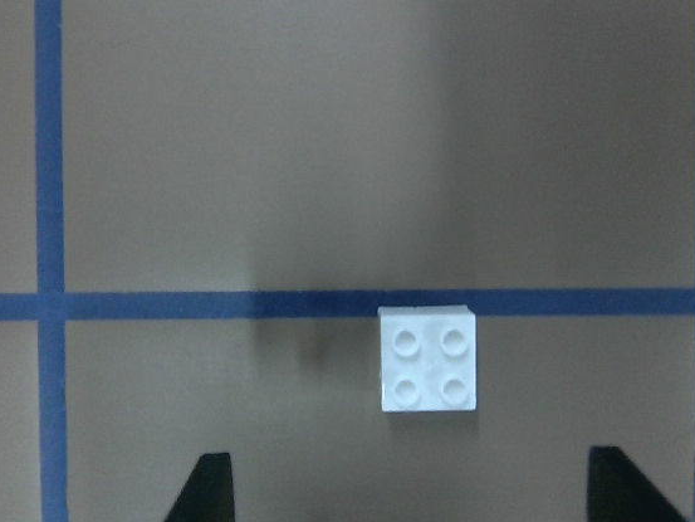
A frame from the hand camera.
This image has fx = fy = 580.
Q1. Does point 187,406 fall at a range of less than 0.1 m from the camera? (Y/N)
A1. N

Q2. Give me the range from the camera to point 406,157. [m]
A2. About 0.208 m

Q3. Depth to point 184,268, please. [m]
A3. About 0.212 m

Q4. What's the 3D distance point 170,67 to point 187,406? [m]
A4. About 0.122 m

